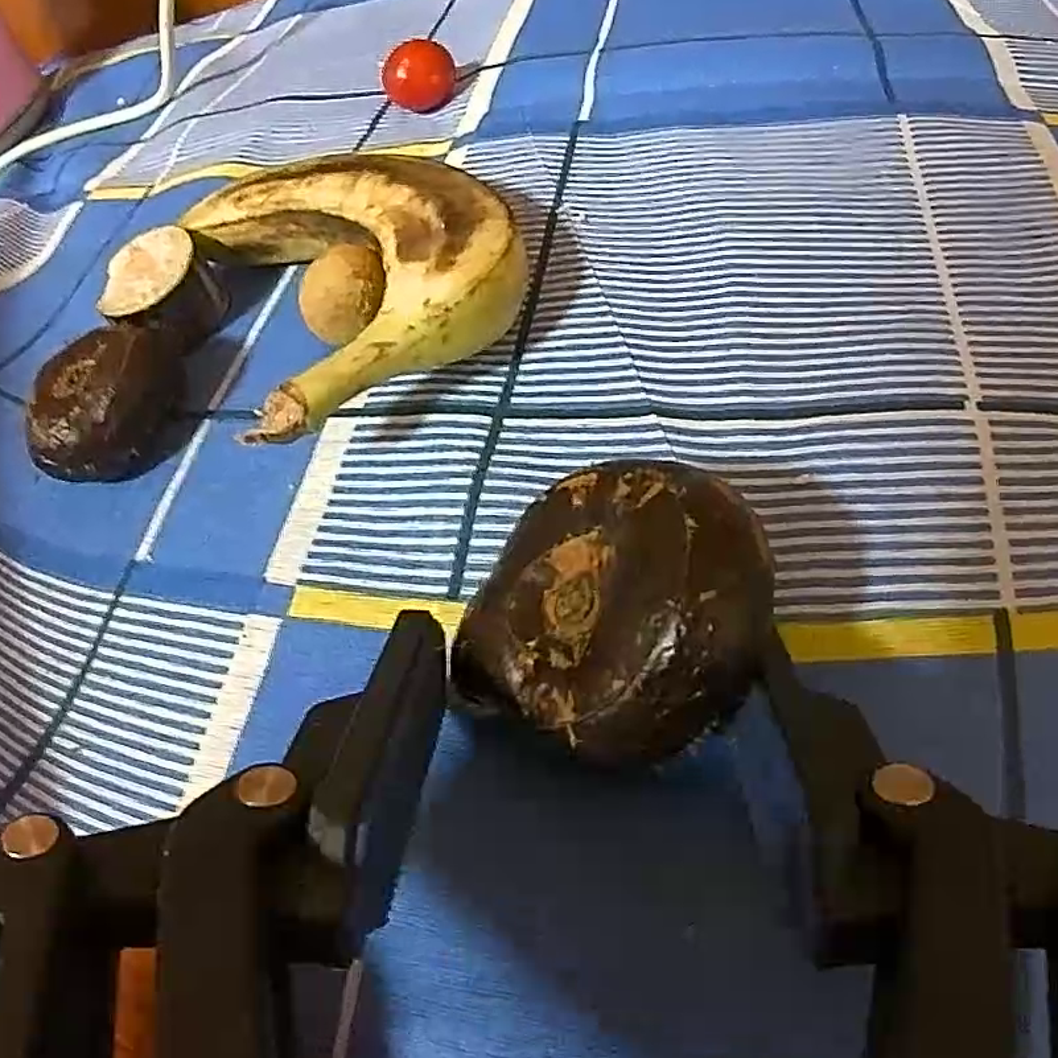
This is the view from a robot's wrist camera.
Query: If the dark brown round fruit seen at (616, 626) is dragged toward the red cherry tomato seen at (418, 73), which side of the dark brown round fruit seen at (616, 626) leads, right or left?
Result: left
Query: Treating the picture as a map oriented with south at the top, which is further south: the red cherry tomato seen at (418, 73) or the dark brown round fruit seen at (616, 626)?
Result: the red cherry tomato
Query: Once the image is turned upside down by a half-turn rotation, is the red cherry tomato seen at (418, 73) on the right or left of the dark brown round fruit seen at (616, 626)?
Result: right
